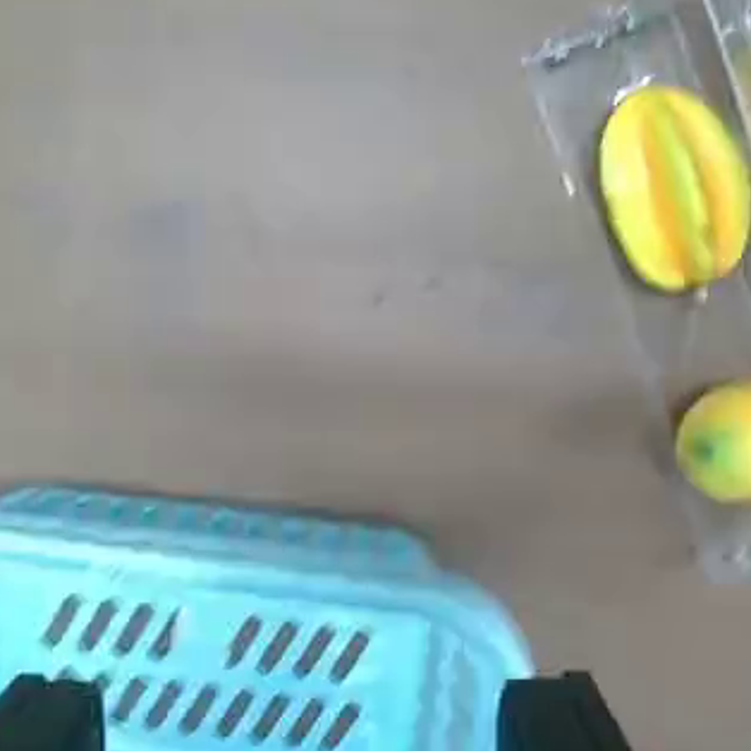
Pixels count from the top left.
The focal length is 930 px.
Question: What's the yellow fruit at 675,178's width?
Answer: About 7.4 centimeters.

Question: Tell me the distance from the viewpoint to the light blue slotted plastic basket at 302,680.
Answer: About 56.1 centimeters.

